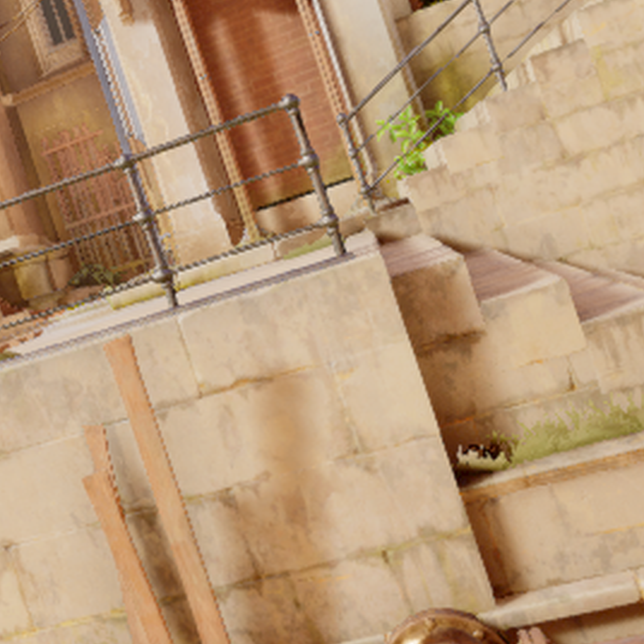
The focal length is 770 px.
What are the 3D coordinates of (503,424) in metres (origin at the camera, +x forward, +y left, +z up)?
(4.59, -0.98, -0.54)

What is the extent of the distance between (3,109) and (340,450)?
45.0 ft

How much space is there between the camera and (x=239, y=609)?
15.2ft

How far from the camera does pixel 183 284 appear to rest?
7.66 metres

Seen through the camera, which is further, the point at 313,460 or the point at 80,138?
the point at 80,138

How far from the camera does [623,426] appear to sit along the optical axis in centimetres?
453

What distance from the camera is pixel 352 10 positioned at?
9.10 meters

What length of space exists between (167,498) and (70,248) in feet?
41.5

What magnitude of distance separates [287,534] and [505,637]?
4.19 ft

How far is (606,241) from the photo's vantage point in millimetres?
7231

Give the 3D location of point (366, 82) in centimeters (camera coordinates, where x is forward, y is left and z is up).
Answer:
(924, -50, 293)

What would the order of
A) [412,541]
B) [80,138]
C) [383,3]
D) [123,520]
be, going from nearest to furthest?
[123,520] → [412,541] → [383,3] → [80,138]

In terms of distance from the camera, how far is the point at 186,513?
4.23m

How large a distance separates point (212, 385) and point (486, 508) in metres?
1.66

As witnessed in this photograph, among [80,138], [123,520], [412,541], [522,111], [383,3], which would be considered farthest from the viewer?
[80,138]

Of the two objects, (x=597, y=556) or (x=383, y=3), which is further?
(x=383, y=3)

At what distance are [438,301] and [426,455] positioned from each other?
0.85m

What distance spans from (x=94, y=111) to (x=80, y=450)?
40.1ft

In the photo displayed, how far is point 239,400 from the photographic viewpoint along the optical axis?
4.43 metres

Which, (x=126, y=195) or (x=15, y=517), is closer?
(x=15, y=517)

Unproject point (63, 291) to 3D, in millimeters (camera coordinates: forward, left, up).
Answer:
(14655, 5147, 607)

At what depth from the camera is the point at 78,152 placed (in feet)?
50.3

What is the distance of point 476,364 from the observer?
4.54 m
